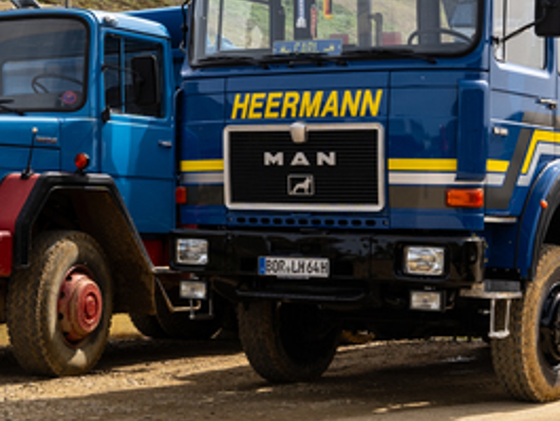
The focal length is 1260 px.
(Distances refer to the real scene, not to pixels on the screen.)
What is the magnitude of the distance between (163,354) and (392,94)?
4979 mm

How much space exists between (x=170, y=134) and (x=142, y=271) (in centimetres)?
126

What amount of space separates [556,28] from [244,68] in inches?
82.7

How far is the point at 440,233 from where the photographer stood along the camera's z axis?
816 centimetres

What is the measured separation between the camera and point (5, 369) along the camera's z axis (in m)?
10.7

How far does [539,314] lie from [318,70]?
2258 mm

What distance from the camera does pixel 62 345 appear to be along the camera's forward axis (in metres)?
9.88

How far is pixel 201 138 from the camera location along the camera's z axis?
878 centimetres

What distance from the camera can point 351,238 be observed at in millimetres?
8239

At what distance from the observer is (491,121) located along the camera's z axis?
8037 millimetres

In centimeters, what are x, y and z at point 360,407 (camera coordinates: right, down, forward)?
(56, 137, 901)

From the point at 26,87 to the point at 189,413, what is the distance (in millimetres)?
3182

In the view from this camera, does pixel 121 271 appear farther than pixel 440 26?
Yes

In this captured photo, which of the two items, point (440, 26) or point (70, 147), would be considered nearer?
point (440, 26)

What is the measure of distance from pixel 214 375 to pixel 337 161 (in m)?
3.13

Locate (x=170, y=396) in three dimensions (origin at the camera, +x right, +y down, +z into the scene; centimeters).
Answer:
(-81, 136, 936)

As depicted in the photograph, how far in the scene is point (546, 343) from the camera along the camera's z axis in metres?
8.92

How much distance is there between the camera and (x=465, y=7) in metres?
8.07

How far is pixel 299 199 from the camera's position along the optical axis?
8.45 meters

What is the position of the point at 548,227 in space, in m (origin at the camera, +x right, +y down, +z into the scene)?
(1.87, 0.11, 8.96)
